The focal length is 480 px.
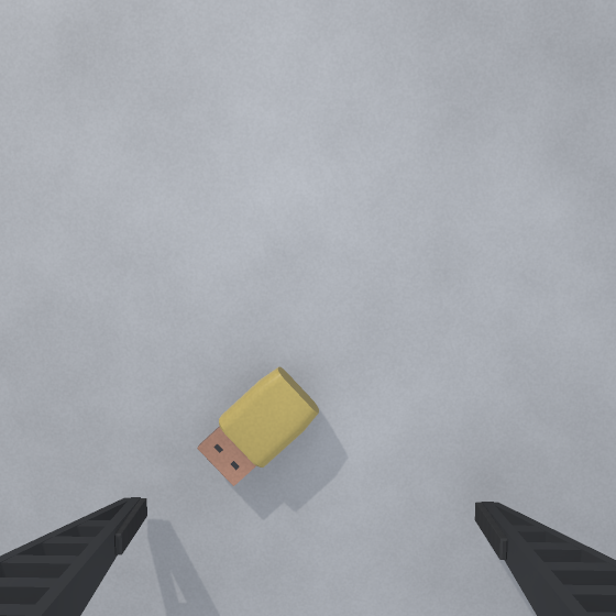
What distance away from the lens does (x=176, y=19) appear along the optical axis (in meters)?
0.124

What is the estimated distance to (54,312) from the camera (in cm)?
13.0

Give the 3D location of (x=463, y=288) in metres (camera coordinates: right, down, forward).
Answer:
(0.041, -0.005, 0.128)

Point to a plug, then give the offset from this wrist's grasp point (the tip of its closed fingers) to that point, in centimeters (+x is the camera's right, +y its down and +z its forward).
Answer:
[259,426], offset (-1.3, -2.4, -0.7)

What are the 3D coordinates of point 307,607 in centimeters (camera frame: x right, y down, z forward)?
(0.0, 8.4, 13.6)

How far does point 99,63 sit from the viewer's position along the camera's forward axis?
0.410 feet

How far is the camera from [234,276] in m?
0.129

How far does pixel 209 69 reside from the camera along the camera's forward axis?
125 mm

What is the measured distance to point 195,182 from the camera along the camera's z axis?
0.127 metres

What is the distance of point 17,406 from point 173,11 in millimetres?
113

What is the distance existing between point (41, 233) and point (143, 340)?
3.9 cm

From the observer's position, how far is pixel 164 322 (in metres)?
0.130

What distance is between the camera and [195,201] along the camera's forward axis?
0.418ft

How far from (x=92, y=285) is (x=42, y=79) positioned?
0.055m

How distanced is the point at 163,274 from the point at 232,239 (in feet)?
0.069
